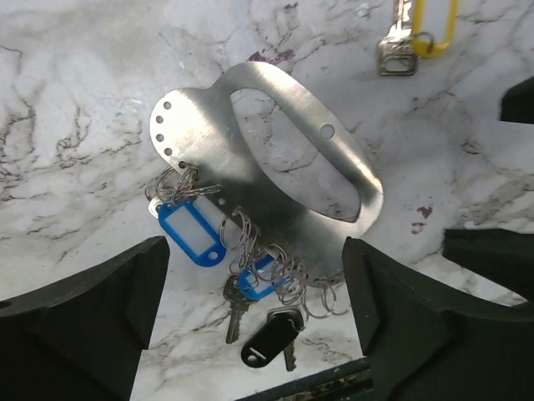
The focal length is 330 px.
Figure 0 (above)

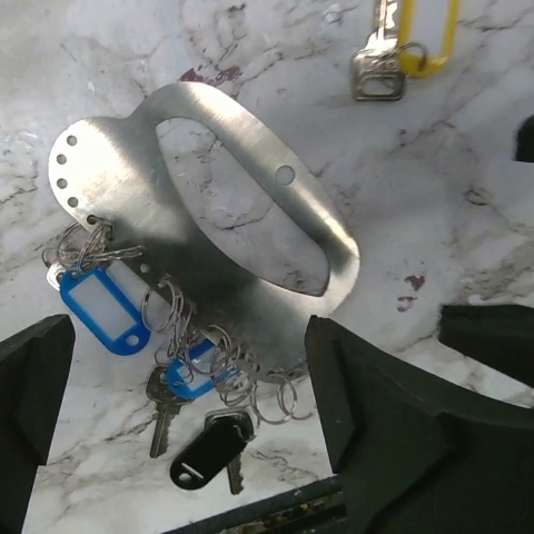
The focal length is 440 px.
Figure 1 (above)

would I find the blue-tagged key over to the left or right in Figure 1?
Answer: left
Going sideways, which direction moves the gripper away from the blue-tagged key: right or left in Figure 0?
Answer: right
